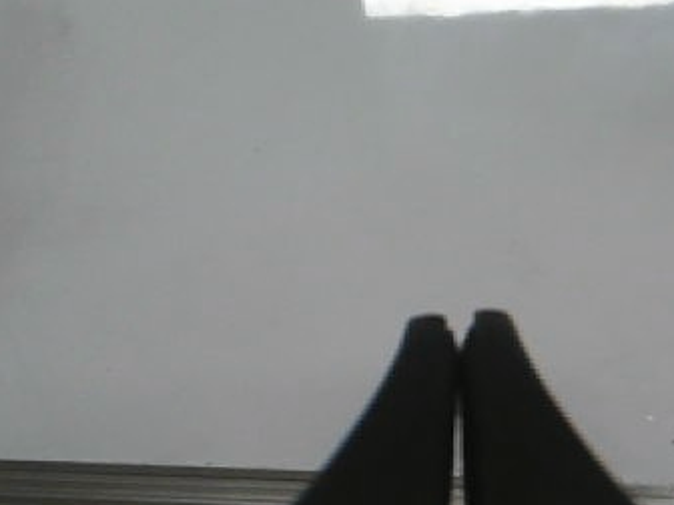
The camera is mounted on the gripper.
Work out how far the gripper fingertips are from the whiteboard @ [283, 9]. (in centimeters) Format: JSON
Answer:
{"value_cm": 22.2}
